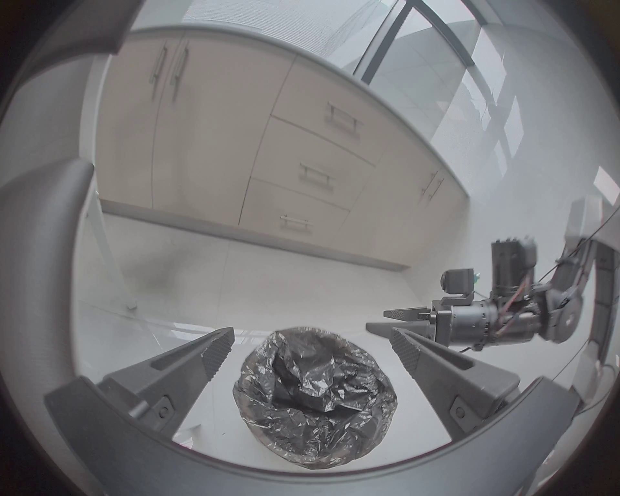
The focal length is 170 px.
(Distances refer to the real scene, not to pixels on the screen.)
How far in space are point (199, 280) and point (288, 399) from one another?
50.5 cm

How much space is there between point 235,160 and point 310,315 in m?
0.634

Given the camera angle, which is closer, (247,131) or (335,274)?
(247,131)

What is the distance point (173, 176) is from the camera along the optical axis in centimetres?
47.2

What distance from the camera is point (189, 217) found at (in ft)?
2.091

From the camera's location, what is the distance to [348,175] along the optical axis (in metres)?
0.629

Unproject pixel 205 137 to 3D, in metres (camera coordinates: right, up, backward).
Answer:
(-0.341, 0.360, -0.426)

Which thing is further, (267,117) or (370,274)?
(370,274)

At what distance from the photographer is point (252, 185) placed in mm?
577

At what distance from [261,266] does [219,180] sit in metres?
0.395

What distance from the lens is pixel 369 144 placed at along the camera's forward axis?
1.827ft

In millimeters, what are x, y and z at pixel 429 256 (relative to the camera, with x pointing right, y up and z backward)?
(878, -59, -1071)

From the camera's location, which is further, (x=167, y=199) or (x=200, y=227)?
(x=200, y=227)

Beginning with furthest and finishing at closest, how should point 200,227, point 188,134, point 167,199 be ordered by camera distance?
point 200,227, point 167,199, point 188,134

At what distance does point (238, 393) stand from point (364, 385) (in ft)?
0.702

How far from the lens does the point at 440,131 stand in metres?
0.921

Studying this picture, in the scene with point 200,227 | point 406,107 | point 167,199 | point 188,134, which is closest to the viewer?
point 188,134

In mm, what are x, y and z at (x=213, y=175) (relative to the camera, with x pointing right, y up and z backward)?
(-341, 257, -516)

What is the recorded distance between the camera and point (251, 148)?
1.611 feet

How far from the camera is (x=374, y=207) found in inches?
29.75

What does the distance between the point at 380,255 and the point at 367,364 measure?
32.89 inches

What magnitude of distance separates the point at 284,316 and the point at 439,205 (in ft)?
3.410

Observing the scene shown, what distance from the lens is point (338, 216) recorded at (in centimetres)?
75.0
